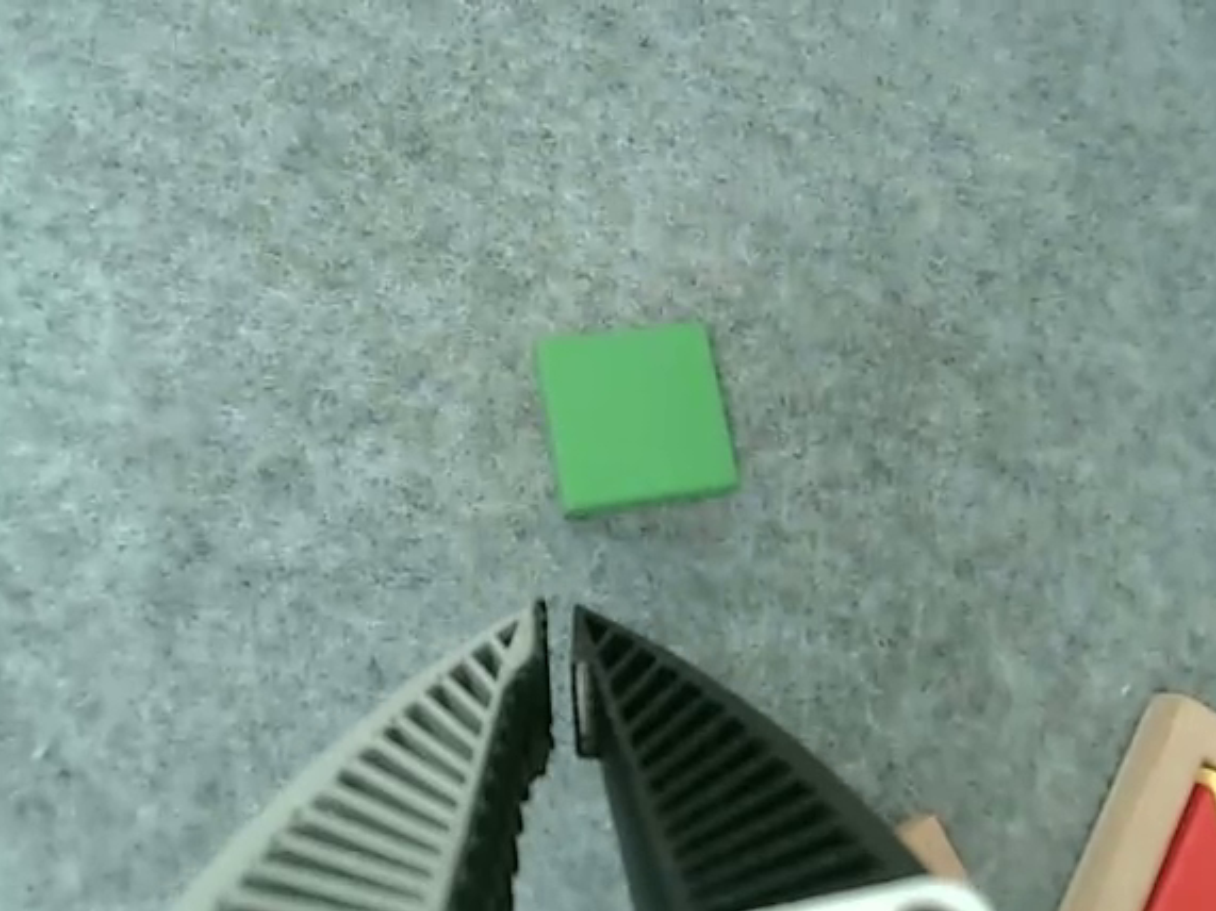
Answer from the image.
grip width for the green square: 3.3 cm.
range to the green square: 17.5 cm.
